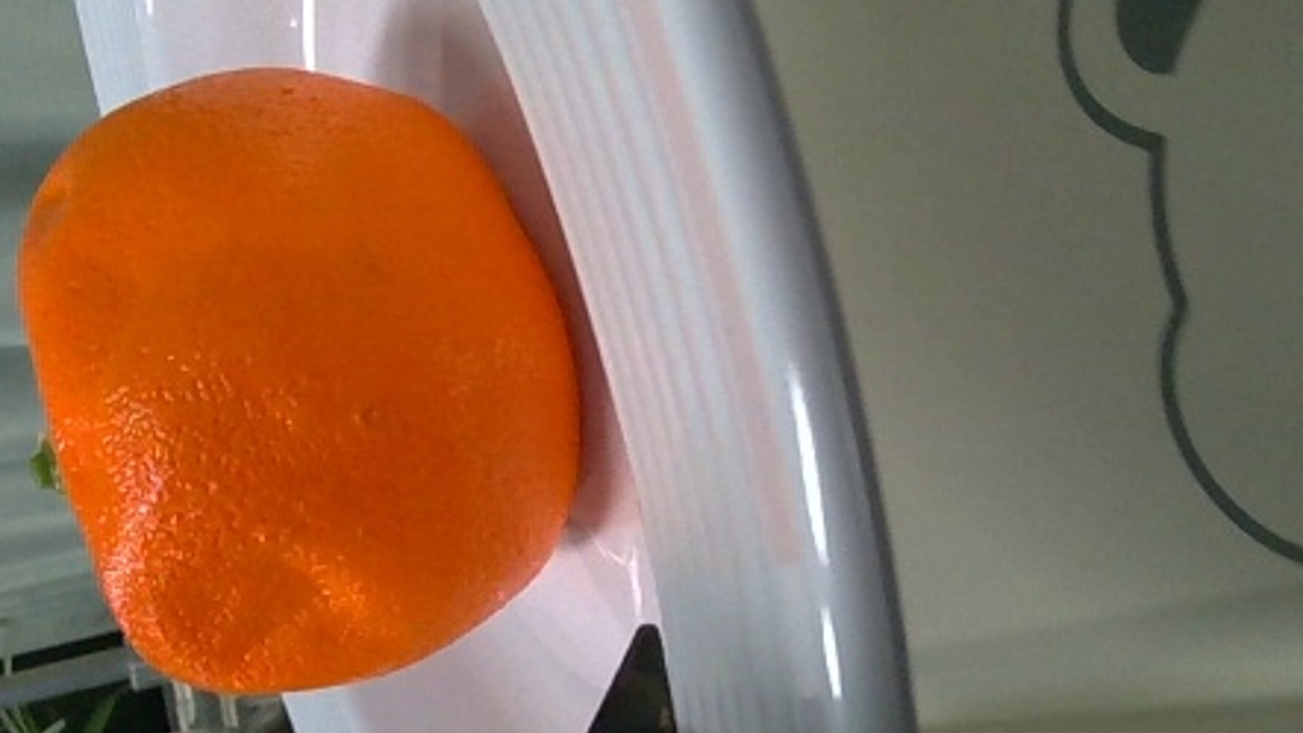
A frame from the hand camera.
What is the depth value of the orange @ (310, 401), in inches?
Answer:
4.6 inches
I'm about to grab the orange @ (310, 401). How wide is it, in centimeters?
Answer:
5.5 centimeters
